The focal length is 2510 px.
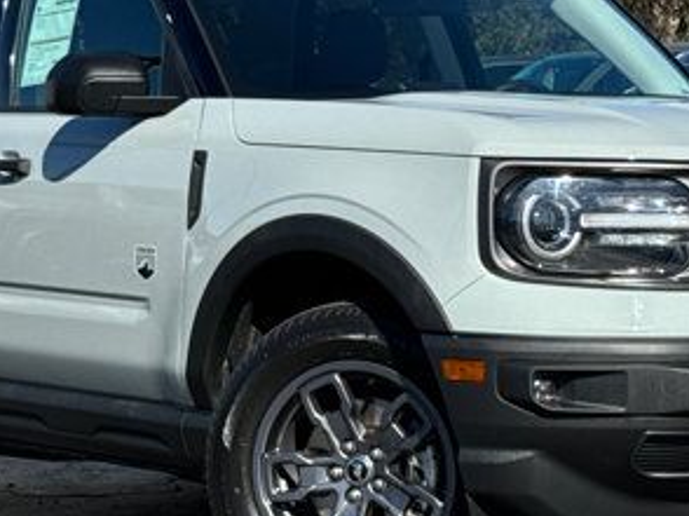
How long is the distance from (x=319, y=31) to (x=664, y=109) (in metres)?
1.10

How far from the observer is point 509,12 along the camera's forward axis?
752cm

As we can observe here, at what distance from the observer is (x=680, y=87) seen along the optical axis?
298 inches

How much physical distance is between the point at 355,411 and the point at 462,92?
3.50 feet

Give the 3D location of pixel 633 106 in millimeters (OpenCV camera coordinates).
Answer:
(756, -395, 6553)

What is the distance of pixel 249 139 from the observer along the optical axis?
660cm

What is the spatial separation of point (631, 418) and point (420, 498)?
67cm

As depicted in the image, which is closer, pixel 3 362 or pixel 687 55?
pixel 3 362

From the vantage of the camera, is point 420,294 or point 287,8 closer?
point 420,294

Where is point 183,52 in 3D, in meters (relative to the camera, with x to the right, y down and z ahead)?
(-0.44, -0.56, 6.92)

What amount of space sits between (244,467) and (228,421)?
0.42ft

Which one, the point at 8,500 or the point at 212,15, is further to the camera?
the point at 8,500

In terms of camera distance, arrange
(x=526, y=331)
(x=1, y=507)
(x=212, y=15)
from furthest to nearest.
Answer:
(x=1, y=507) → (x=212, y=15) → (x=526, y=331)

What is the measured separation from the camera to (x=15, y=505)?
28.7 ft

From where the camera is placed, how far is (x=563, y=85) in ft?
23.5

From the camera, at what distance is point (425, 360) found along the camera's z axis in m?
6.11

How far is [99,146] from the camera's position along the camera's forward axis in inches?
277

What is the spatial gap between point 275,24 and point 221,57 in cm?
24

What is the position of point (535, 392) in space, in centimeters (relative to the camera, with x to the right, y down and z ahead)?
(44, 31, 581)

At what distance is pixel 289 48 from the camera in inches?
275

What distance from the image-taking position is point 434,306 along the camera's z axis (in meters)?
5.98

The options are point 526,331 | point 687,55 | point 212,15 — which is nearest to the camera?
point 526,331

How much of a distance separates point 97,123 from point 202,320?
0.75 metres
